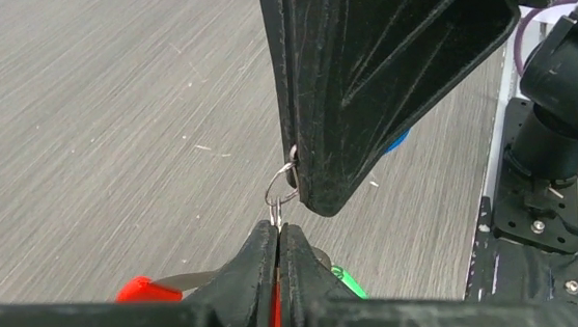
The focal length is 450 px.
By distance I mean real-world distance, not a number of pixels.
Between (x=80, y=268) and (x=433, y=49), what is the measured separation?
0.322 m

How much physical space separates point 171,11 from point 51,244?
0.386m

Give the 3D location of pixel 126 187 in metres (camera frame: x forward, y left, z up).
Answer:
(0.406, 0.148, -0.022)

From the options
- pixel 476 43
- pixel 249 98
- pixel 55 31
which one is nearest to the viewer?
pixel 476 43

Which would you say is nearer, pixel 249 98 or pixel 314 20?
pixel 314 20

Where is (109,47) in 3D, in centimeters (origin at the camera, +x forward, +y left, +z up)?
(56.2, 22.5, 14.5)

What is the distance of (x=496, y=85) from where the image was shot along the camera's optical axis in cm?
54.1

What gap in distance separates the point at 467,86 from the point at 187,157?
33.7 cm

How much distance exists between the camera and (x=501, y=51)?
0.594 meters

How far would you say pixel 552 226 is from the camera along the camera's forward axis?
0.384 metres

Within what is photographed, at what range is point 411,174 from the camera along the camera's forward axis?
1.416 feet

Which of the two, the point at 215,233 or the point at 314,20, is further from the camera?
the point at 215,233

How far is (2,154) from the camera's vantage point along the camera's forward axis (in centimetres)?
42.8

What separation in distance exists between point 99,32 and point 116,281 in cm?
37.4

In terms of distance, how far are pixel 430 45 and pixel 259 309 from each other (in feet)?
0.286

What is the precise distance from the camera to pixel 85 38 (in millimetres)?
572

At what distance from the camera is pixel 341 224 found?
387 mm

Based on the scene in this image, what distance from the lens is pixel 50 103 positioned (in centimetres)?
48.4

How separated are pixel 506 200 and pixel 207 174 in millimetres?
275

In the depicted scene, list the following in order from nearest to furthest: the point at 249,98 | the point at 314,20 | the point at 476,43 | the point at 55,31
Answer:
the point at 314,20 < the point at 476,43 < the point at 249,98 < the point at 55,31

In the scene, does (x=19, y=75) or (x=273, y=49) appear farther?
(x=19, y=75)

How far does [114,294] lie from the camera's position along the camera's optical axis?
13.12 inches

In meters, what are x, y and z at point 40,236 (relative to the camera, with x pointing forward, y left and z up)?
(0.366, 0.206, -0.060)
